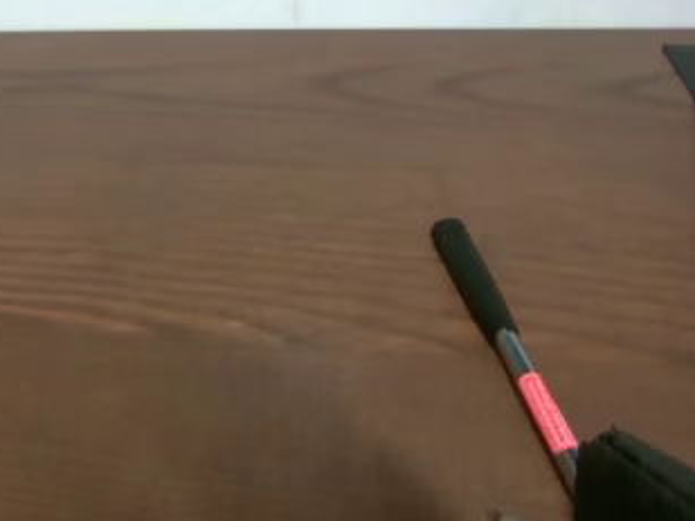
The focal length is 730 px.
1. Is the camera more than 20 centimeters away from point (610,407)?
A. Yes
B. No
A. Yes
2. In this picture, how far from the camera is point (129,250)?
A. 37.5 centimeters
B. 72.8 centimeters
A. 37.5 centimeters
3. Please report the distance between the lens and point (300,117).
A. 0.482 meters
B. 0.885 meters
A. 0.482 meters
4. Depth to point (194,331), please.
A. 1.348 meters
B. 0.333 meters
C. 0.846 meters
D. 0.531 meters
B. 0.333 meters
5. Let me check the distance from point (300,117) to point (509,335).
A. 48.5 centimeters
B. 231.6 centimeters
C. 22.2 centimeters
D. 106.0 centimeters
C. 22.2 centimeters
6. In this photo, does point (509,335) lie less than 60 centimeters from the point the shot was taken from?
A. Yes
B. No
A. Yes
